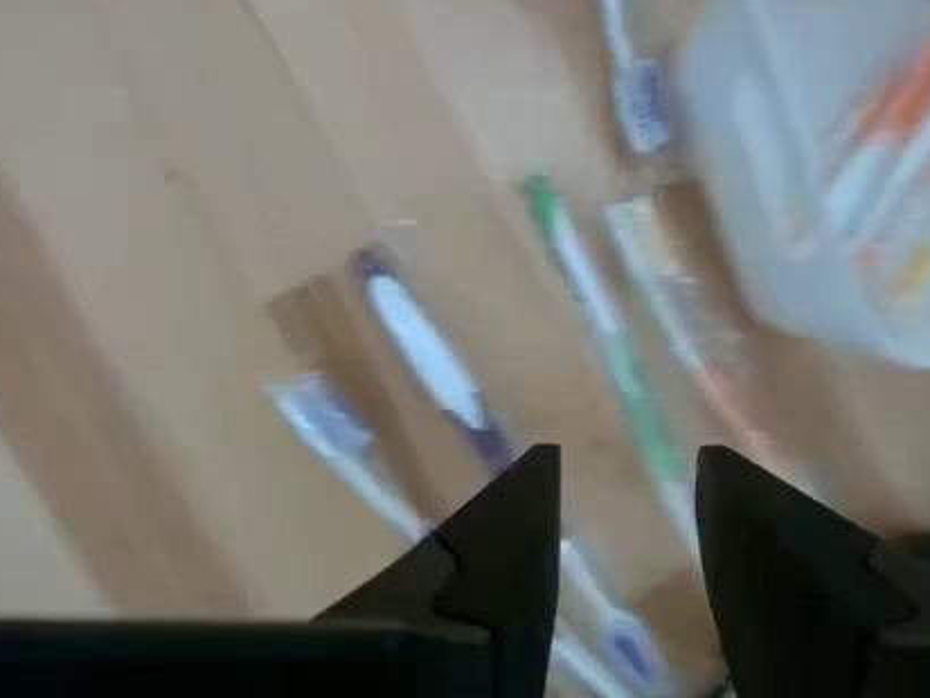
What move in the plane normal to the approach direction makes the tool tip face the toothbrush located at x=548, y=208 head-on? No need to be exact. Depth aside, aligning with the toothbrush located at x=548, y=208 needs a move of 16 mm left and 11 mm up.
